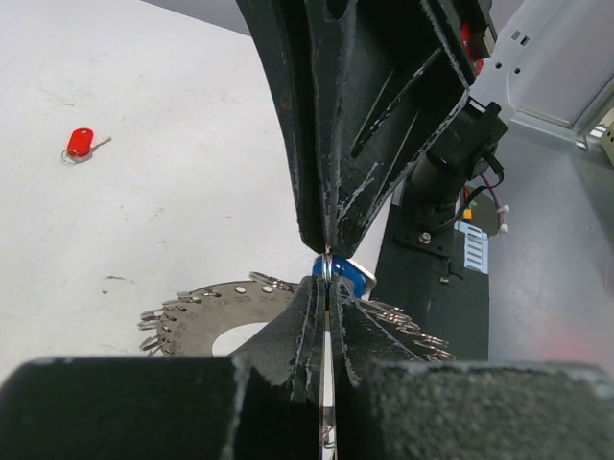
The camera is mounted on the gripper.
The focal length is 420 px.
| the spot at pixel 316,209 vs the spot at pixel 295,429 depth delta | 9 cm. |
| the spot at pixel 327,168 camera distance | 14 cm. |
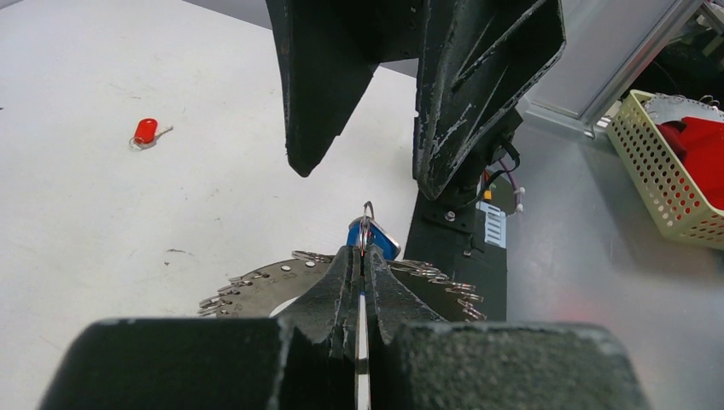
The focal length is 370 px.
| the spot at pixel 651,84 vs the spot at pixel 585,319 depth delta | 155 cm. |
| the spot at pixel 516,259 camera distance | 47 cm. |
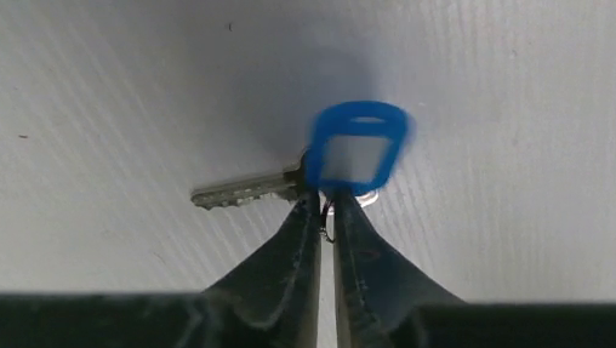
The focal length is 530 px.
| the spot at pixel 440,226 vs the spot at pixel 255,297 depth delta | 9 cm. |
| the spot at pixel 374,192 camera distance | 16 cm. |
